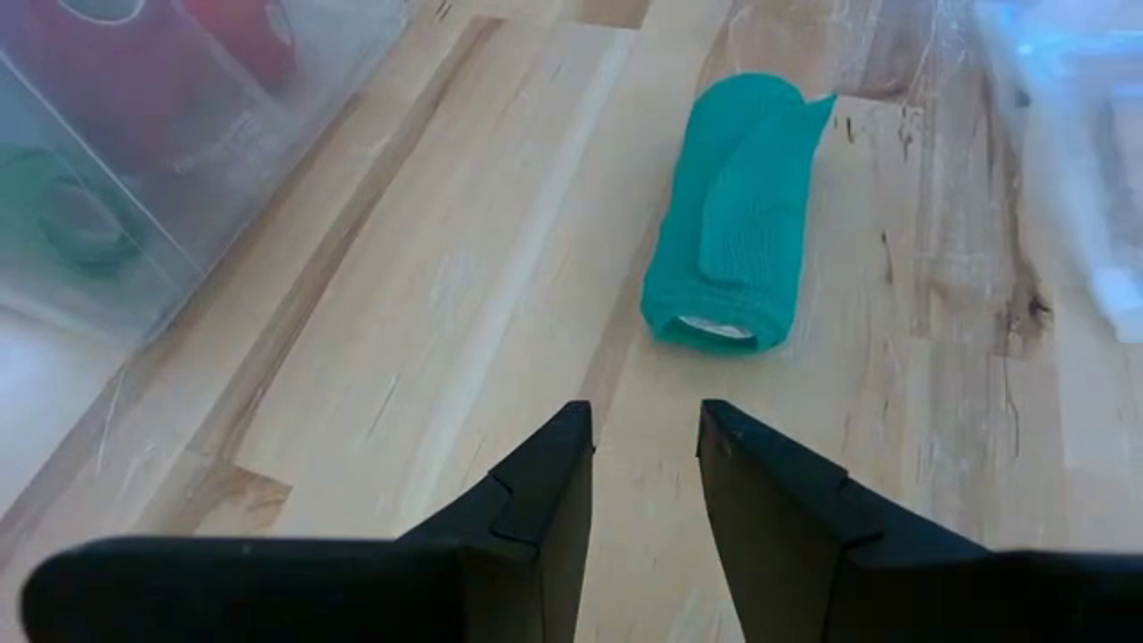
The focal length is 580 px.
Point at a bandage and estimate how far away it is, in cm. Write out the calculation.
Location: (733, 211)
Edge pixels: (669, 196), (805, 229)
Size in pixels = √((805 - 669)² + (229 - 196)²) = 140 px
Real size ≈ 4.6 cm
Distance = focal length · real size / size in pixels = 580 · 4.6 / 140 = 19.1 cm
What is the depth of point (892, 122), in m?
0.241
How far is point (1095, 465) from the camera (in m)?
0.168
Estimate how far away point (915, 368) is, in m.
0.187
